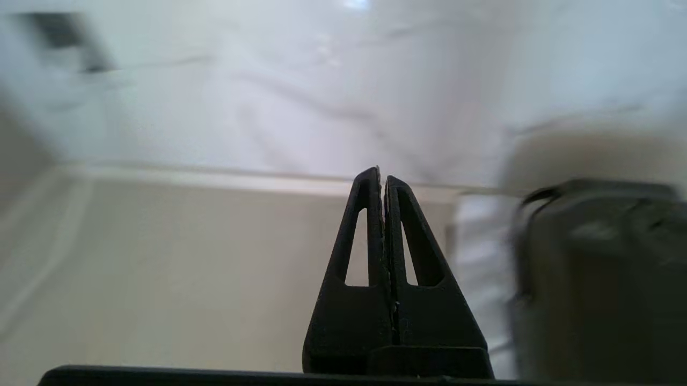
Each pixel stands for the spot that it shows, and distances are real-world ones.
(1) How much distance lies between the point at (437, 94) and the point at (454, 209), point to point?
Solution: Around 0.245m
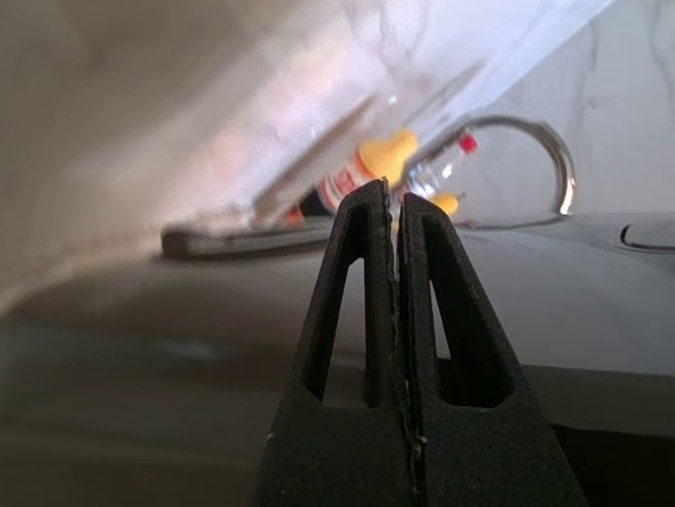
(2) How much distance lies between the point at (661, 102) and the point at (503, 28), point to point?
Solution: Around 0.346m
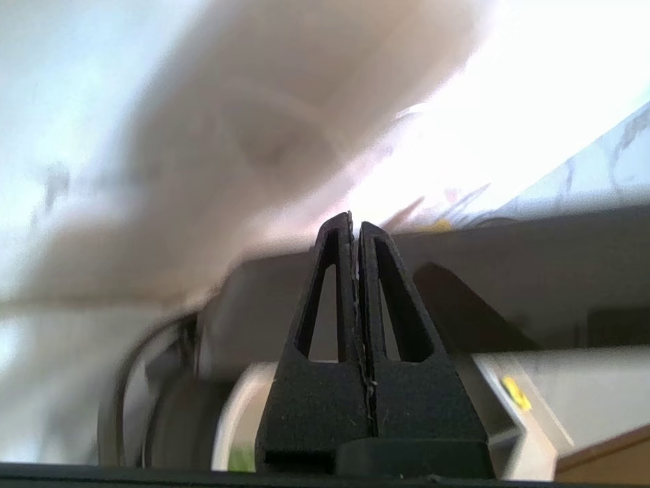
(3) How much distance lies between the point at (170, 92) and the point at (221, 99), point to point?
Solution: Around 0.037m
